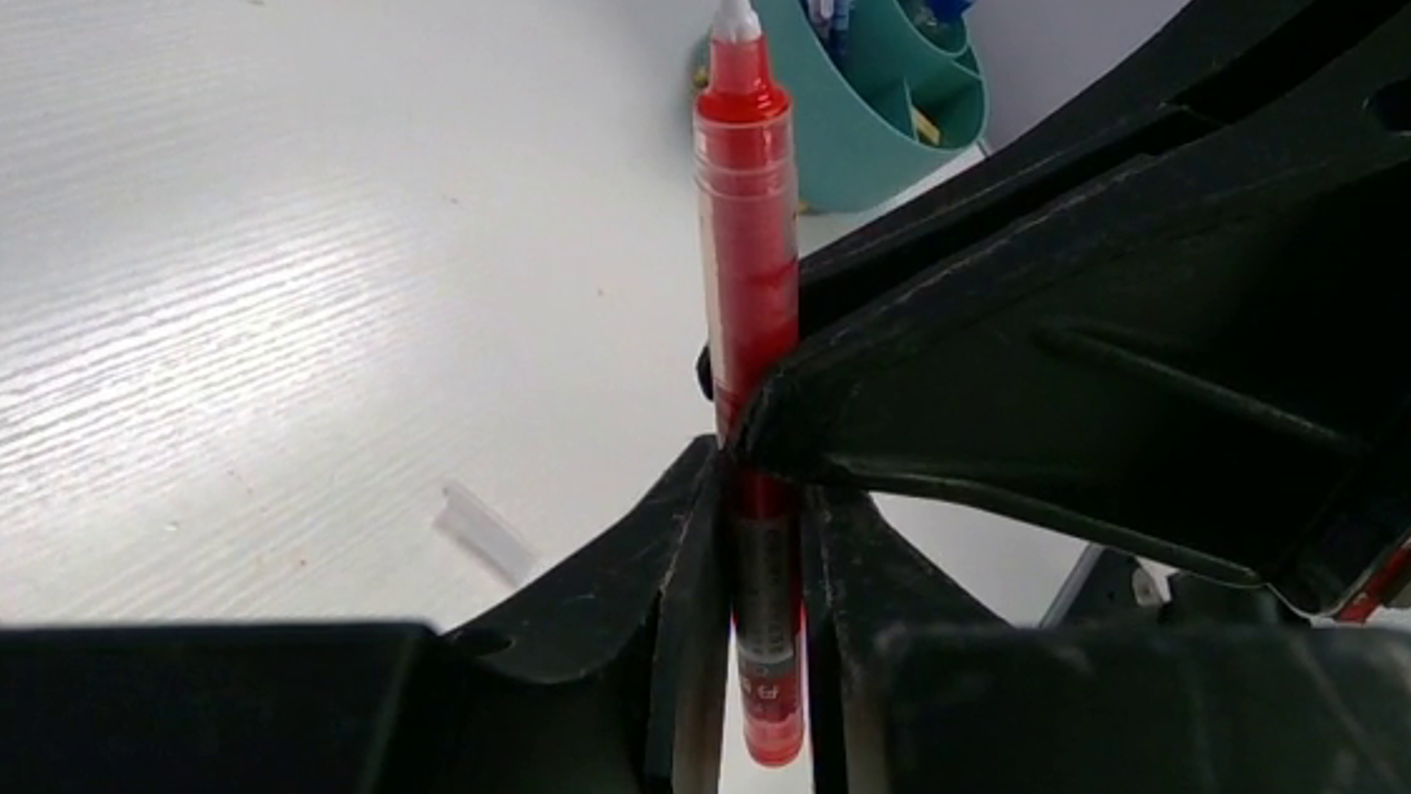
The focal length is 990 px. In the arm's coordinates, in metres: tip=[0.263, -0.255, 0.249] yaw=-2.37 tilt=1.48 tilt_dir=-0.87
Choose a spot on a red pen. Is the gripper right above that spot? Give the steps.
Red pen: pixel (746, 199)
Spot straight below the gripper: (767, 458)
Gap right in the image ≈ -0.042 m
Gap up in the image ≈ -0.007 m (as if seen from straight overhead; perspective puts the point's pixel above the landing spot)
Image right, in the arm's axes = (cos(yaw), sin(yaw)) = (cos(-2.37), sin(-2.37)) = (-0.717, -0.697)
Image up, in the arm's axes = (-sin(yaw), cos(yaw)) = (0.697, -0.717)
Move = gap right × image right + gap up × image up = -0.042 × (-0.717, -0.697) + (-0.007) × (0.697, -0.717) = (0.025, 0.034) m
Goal = tip + move = (0.263, -0.255) + (0.025, 0.034) = (0.288, -0.221) m
Length of the move = √(0.025² + 0.034²) = 0.042 m
Lined up (within 0.02 m)? 0.042 ≥ 0.02, so no
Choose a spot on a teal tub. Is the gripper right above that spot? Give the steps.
Teal tub: pixel (879, 131)
Spot straight below the gripper: (767, 458)
Gap right in the image ≈ 0.174 m
Gap up in the image ≈ 0.289 m
Image right, in the arm's axes = (cos(yaw), sin(yaw)) = (cos(-2.37), sin(-2.37)) = (-0.717, -0.697)
Image up, in the arm's axes = (-sin(yaw), cos(yaw)) = (0.697, -0.717)
Move = gap right × image right + gap up × image up = 0.174 × (-0.717, -0.697) + 0.289 × (0.697, -0.717) = (0.077, -0.328) m
Goal = tip + move = (0.263, -0.255) + (0.077, -0.328) = (0.340, -0.583) m
Length of the move = √(0.077² + (-0.328)²) = 0.337 m
Lined up (within 0.02 m)? 0.337 ≥ 0.02, so no
